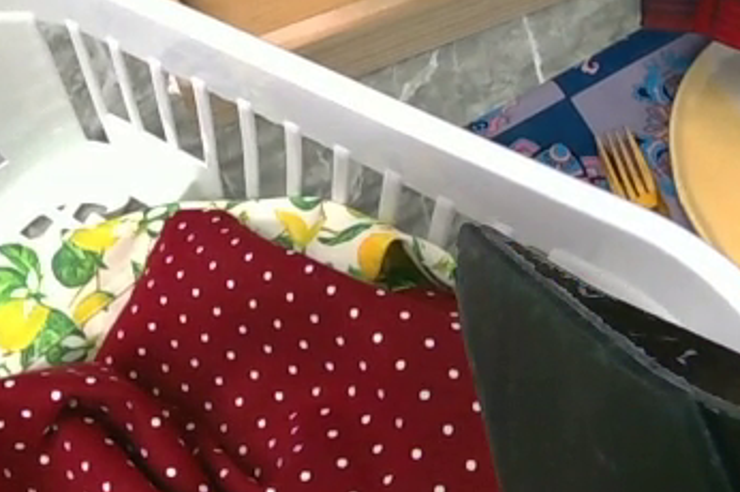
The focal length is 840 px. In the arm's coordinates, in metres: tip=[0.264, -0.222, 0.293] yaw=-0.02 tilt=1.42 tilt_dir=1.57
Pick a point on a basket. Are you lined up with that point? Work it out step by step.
Basket: pixel (272, 82)
Where the gripper would land if it went straight down: (274, 436)
Gap right in the picture ~ 0.003 m
Gap up in the picture ~ 0.116 m
Picture right, in the arm's axes = (cos(yaw), sin(yaw)) = (cos(-0.02), sin(-0.02)) = (1.000, -0.020)
Picture up, in the arm's axes = (-sin(yaw), cos(yaw)) = (0.020, 1.000)
Move = gap right * picture right + gap up * picture up = 0.003 * (1.000, -0.020) + 0.116 * (0.020, 1.000) = (0.005, 0.116) m
New position = tip + move = (0.264, -0.222) + (0.005, 0.116) = (0.269, -0.106) m
Length of the move = sqrt(0.005**2 + 0.116**2) = 0.116 m
Lined up (within 0.02 m)? 0.116 >= 0.02, so no
